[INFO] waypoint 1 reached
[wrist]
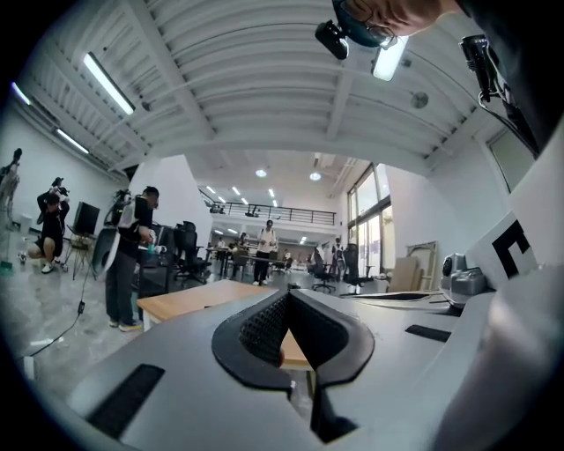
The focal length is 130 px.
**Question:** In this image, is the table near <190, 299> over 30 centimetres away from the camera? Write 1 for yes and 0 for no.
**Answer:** 1

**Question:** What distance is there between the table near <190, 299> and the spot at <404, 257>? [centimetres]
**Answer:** 343 centimetres

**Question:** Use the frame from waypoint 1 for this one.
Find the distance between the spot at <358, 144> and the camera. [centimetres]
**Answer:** 173 centimetres

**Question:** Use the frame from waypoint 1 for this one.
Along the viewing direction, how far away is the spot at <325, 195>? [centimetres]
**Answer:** 650 centimetres

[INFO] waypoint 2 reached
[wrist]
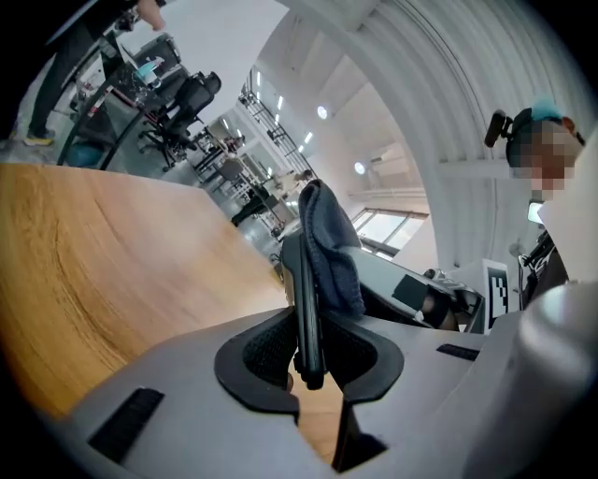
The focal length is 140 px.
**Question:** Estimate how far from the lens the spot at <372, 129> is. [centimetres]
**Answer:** 410 centimetres

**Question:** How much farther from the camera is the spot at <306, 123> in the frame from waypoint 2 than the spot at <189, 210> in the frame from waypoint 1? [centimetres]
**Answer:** 142 centimetres

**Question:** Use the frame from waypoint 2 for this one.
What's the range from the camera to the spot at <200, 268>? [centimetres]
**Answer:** 33 centimetres

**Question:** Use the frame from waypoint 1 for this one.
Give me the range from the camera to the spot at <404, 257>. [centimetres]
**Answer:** 220 centimetres

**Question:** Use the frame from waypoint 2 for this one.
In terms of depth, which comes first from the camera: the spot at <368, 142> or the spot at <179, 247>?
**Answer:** The spot at <179, 247>

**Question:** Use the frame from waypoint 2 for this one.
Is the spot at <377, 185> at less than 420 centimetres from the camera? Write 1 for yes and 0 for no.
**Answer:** 0

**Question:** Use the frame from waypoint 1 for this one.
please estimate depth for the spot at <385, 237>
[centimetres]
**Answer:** 355 centimetres

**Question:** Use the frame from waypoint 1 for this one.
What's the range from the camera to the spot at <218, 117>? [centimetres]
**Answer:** 162 centimetres

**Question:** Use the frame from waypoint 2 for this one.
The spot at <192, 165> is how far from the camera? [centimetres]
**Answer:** 239 centimetres

